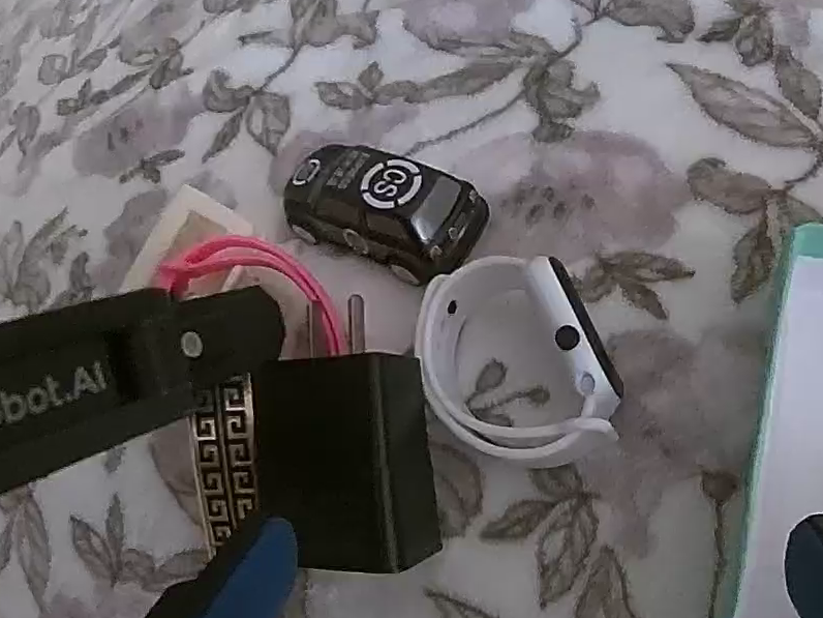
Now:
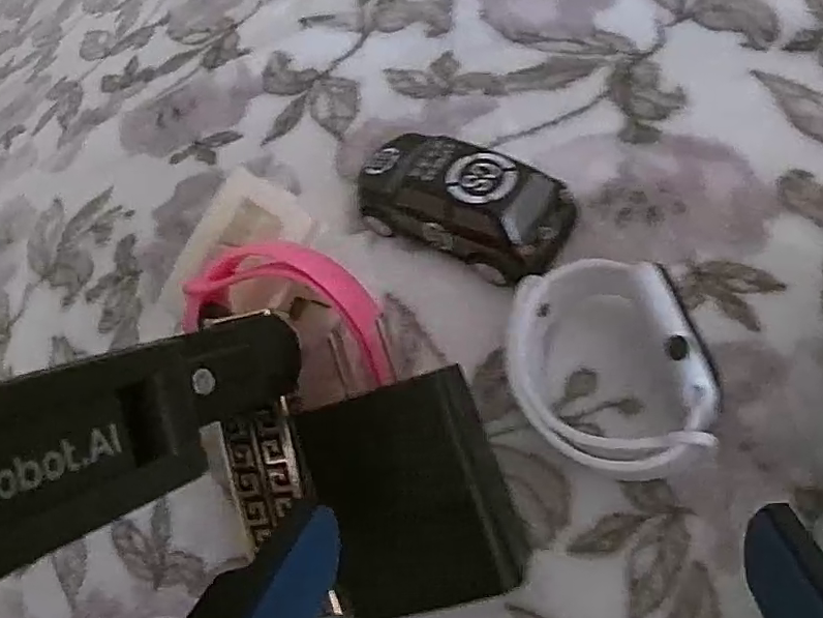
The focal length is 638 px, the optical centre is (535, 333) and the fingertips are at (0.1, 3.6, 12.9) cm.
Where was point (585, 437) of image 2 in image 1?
[491, 427]
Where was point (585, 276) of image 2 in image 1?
[486, 274]
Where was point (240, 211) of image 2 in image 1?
[186, 223]
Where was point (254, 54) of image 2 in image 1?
[196, 74]
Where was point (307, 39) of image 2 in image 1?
[244, 57]
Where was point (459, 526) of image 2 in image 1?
[377, 513]
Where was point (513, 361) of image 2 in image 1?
[422, 358]
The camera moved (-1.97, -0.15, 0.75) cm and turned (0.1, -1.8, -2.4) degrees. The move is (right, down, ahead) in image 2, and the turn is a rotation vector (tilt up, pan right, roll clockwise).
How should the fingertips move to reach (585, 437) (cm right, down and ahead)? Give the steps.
Match in image 1: (491, 427)
Lens distortion: small
Corrected for the turn = (491, 427) rotated by (-0.1, 1.8, 2.4) degrees = (507, 426)
Shift in x = 507 - 585 = -78 px
Pixels from centre = 507 - 535 = -28 px
Depth = (focal length · move right - pixels from centre · move ahead) / shift = (638 · (-1.97) - (-28) · 0.75) / (-78) = (-1256.86 - (-21)) / (-78) = -1235.86 / (-78) = 15.8 cm
Right of the camera = (x - centre x) · depth / focal length = (585 - 535) · 15.8 / 638 = 1.2 cm
Down from the camera = (y - centre y) · depth / focal length = (437 - 333) · 15.8 / 638 = 2.6 cm
Offset = (right, down, depth) - fingertips = (1.2, 2.6, 15.8) - (0.1, 3.6, 12.9) = (1.1, -1.0, 2.9) cm
Between the fingers? no
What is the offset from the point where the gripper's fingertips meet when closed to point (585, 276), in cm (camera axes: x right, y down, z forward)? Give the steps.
Match in image 1: (486, 274)
Lens distortion: small
Corrected for the turn = (486, 274) rotated by (-0.1, 1.8, 2.4) degrees = (509, 274)
Shift in x = 509 - 585 = -76 px
Pixels from centre = 509 - 535 = -26 px
Depth = (focal length · move right - pixels from centre · move ahead) / shift = (638 · (-1.97) - (-26) · 0.75) / (-76) = (-1256.86 - (-19.5)) / (-76) = -1237.36 / (-76) = 16.3 cm
Right of the camera = (x - centre x) · depth / focal length = (585 - 535) · 16.3 / 638 = 1.3 cm
Down from the camera = (y - centre y) · depth / focal length = (276 - 333) · 16.3 / 638 = -1.5 cm
Offset = (right, down, depth) - fingertips = (1.3, -1.5, 16.3) - (0.1, 3.6, 12.9) = (1.2, -5.1, 3.4) cm
Between the fingers? no
